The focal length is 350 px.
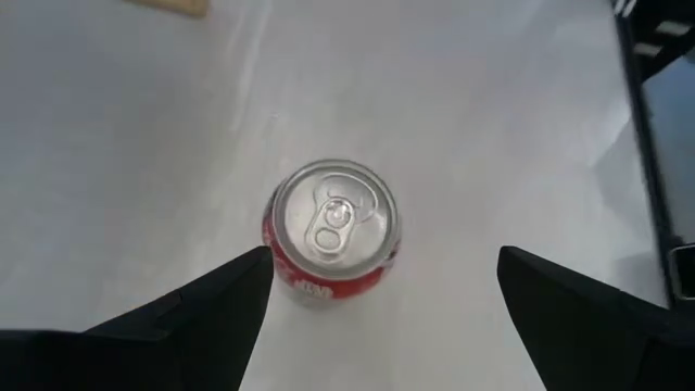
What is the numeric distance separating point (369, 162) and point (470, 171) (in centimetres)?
9.1

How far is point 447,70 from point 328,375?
292mm

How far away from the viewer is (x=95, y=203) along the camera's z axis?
0.837ft

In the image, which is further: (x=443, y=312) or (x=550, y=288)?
(x=443, y=312)

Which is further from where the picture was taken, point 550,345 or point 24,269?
point 24,269

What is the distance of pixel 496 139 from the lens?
32.6 cm

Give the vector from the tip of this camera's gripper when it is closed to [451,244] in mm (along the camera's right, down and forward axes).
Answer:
(71, 18, 174)

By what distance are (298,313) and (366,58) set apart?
9.41 inches

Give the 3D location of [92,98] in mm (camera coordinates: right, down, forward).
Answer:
(-209, -82, 282)

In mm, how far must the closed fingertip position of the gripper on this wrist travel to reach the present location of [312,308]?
159

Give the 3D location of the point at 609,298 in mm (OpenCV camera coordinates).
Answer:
(52, 20, 70)

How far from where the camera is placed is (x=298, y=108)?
307 millimetres

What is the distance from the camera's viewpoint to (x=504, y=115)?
337mm

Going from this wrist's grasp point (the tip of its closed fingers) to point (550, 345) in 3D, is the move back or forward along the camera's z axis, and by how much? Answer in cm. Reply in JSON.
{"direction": "back", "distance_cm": 2.8}

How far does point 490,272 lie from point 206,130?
0.257 meters

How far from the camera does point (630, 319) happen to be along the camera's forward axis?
6.2 cm

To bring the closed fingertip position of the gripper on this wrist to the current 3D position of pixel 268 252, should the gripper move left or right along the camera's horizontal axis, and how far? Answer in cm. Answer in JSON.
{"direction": "left", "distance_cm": 3.4}

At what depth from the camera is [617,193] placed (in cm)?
32.4

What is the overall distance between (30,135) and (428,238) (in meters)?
0.317

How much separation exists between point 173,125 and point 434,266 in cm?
23.9

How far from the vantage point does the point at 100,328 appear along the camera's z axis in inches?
2.35

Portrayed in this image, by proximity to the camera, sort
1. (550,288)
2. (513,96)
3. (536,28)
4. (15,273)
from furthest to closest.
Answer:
(536,28)
(513,96)
(15,273)
(550,288)

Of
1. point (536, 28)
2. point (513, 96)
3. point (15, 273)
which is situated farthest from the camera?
point (536, 28)

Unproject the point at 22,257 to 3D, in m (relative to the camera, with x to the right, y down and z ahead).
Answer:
(-0.223, 0.040, 0.236)

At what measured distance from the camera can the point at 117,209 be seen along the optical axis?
25.6 centimetres

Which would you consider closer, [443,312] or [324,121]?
[443,312]

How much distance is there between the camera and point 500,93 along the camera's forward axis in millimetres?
345
